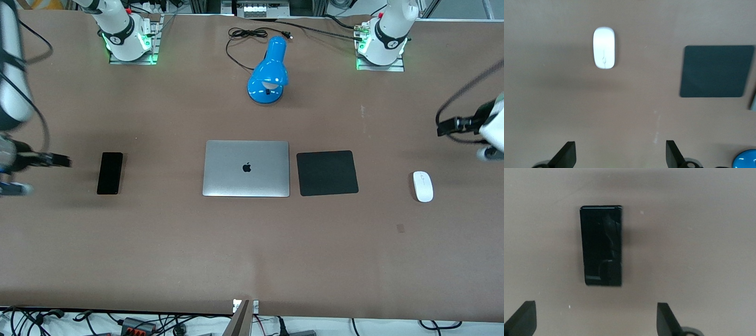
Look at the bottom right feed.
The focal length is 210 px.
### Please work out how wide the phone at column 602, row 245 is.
Approximately 7.0 cm.

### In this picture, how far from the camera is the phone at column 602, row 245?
Approximately 36.5 cm.

